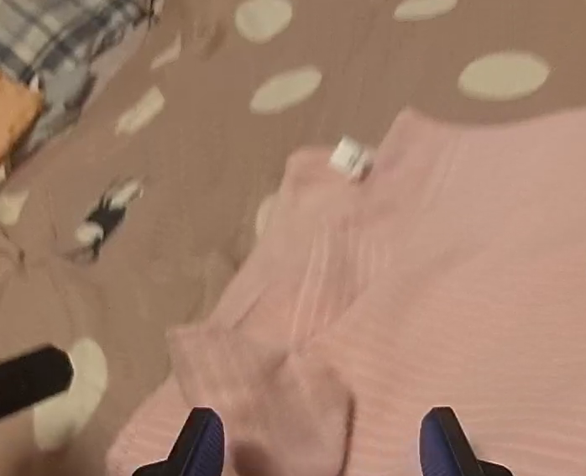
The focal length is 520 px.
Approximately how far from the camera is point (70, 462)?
0.238 meters

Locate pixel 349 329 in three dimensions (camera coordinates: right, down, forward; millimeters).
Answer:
(21, 33, 186)

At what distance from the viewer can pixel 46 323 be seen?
335mm

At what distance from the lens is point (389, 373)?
0.556 feet

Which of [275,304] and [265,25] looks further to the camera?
[265,25]

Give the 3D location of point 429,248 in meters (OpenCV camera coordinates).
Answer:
(0.057, 0.004, 0.214)

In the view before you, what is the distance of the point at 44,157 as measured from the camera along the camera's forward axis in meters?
0.615

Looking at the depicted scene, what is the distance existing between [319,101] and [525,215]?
0.249 meters

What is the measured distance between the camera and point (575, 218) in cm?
19.5

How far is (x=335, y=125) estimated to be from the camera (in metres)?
0.379

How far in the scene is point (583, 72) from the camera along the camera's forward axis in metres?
0.323

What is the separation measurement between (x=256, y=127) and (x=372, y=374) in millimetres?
299

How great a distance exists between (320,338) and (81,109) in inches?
25.31

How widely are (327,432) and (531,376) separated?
67mm

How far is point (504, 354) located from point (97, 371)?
0.220 meters

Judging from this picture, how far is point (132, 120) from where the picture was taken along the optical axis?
560 millimetres

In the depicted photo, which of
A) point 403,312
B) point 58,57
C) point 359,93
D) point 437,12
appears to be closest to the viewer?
point 403,312

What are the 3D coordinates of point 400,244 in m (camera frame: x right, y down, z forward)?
(0.047, 0.003, 0.223)

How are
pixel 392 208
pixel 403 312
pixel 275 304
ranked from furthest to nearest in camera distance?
1. pixel 392 208
2. pixel 275 304
3. pixel 403 312

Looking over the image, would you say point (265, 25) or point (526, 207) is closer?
point (526, 207)

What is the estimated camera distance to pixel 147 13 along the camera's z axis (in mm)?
982

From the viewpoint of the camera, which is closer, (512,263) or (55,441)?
(512,263)
